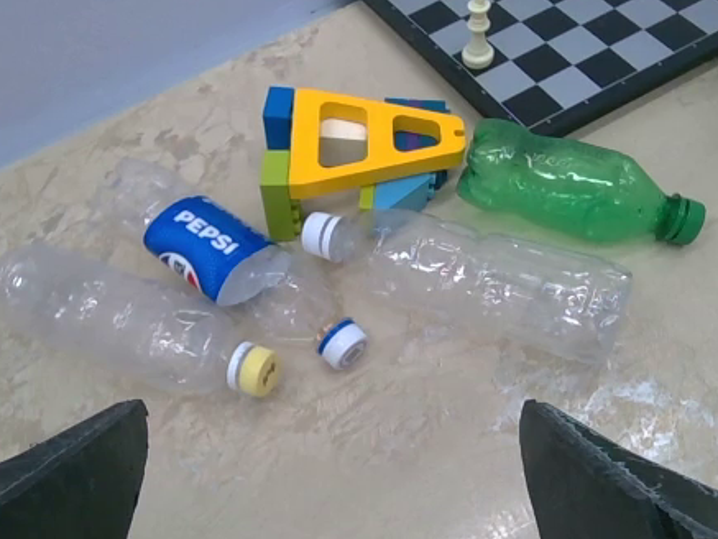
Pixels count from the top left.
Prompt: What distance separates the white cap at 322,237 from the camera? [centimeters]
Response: 43.5 centimeters

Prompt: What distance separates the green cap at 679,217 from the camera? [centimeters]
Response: 41.6 centimeters

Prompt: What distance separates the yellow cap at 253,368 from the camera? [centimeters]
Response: 38.3 centimeters

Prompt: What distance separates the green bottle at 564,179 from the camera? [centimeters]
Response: 41.7 centimeters

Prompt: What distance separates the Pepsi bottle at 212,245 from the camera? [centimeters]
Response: 42.4 centimeters

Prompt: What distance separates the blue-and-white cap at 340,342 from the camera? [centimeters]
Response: 40.3 centimeters

